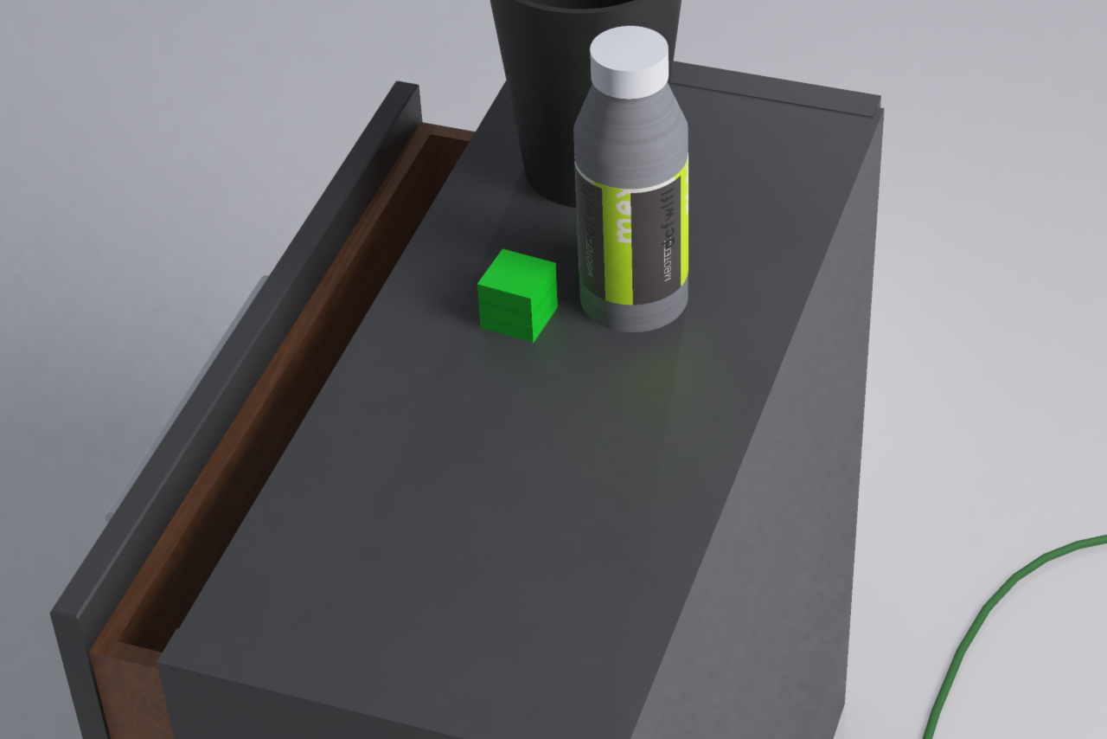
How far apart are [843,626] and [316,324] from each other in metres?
0.393

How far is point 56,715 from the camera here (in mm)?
1416

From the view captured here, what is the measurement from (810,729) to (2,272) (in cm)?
72.2

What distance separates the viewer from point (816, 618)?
1.227 meters

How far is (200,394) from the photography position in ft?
3.344

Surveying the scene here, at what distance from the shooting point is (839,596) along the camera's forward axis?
1290 mm

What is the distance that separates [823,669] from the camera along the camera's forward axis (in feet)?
4.225

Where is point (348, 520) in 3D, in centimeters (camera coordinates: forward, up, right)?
(93.6, -5.8, -7.9)

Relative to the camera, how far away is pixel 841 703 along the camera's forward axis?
4.549 feet

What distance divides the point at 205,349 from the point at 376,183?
52.6 cm

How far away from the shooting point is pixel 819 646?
4.120 feet

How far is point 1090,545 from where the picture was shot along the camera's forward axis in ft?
4.855

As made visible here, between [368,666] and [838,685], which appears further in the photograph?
[838,685]

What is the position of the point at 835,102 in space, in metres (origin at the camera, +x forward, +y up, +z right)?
(1.120, 0.122, 0.129)

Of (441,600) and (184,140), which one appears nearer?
(441,600)

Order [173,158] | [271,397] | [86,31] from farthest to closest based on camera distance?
1. [86,31]
2. [173,158]
3. [271,397]

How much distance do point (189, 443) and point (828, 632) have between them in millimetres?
419
